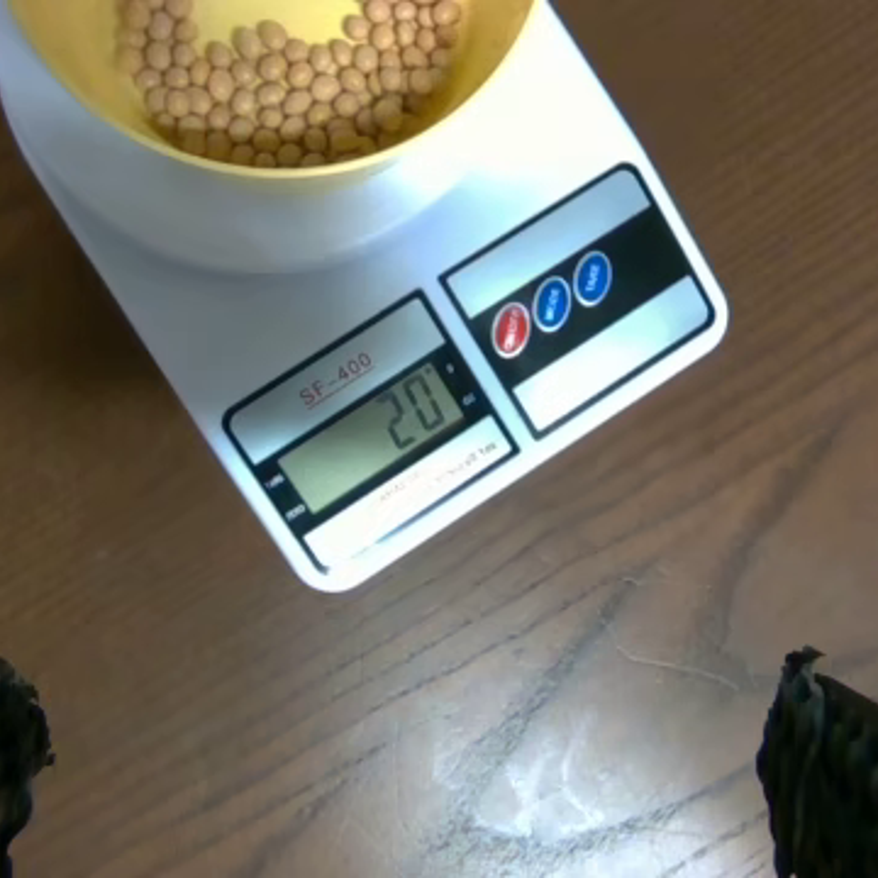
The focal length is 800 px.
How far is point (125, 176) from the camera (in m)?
0.192
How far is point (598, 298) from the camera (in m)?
0.232
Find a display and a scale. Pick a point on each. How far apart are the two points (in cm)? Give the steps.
Display: pixel (410, 413), depth ~ 22.7 cm
Scale: pixel (393, 369), depth ~ 22.5 cm
Difference in the image plane ~ 1.3 cm
Depth difference = 22.7 - 22.5 = 0.2 cm
Distance = sqrt(difference in the image plane**2 + depth difference**2) = sqrt(1.3**2 + 0.2**2) = 1.3 cm
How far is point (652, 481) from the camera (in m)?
0.251
